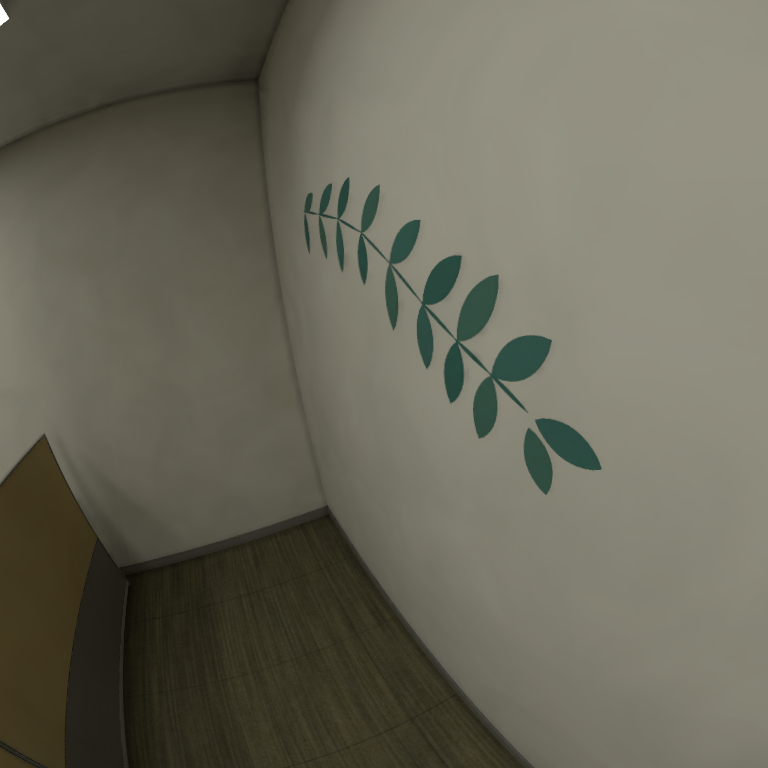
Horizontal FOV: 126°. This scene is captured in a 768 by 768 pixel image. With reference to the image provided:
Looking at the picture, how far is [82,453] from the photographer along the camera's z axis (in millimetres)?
1390

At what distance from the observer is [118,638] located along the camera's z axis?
43.11 inches

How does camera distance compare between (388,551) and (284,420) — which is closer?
(388,551)

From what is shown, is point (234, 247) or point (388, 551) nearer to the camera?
point (388, 551)

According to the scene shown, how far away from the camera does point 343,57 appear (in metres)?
0.57

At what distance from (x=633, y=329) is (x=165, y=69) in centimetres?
200.4

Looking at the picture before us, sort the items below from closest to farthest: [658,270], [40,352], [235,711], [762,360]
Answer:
1. [762,360]
2. [658,270]
3. [235,711]
4. [40,352]

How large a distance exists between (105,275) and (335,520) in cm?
190.8

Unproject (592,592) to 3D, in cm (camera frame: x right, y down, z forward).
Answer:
(30.4, 30.4, 38.4)

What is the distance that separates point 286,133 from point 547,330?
1.27m

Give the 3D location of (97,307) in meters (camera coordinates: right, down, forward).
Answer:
(-1.415, -0.378, 1.293)

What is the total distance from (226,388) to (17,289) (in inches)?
52.84

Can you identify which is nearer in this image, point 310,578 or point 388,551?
point 388,551

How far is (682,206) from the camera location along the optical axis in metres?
0.20

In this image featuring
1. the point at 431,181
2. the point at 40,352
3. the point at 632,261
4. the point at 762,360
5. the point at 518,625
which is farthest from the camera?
the point at 40,352

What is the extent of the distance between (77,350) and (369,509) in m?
1.63

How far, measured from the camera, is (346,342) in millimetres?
1028

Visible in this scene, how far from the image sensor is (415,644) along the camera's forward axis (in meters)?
1.25

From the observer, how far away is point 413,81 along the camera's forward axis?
42.8 cm

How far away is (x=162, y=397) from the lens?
156.8 centimetres

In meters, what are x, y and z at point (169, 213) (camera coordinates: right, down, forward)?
(-1.053, -0.837, 1.351)

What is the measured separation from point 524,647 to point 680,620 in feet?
1.38

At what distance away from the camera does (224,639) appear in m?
1.28
